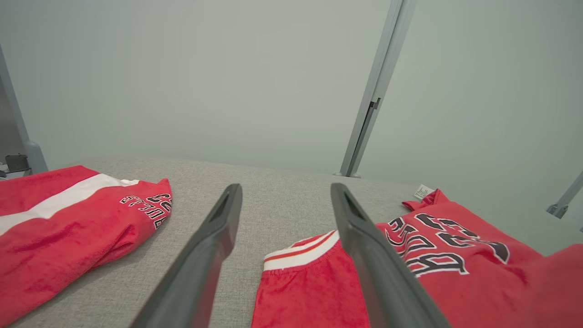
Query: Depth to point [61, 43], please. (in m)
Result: About 0.528 m from the camera.
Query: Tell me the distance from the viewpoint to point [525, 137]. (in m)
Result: About 0.780 m.
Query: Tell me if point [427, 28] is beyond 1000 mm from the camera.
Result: no
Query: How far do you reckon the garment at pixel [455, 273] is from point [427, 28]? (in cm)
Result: 66.8 cm
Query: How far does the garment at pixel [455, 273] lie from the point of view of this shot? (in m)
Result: 0.197 m.
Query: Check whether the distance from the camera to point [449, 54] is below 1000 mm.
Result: yes
